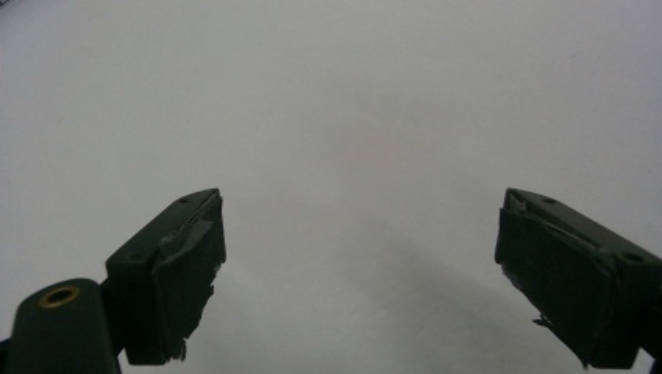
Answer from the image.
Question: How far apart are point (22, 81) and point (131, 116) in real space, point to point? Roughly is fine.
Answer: About 103 mm apart.

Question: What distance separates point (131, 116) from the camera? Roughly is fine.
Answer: Looks like 204 mm.

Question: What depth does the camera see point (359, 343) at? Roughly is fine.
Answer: Looks like 129 mm.

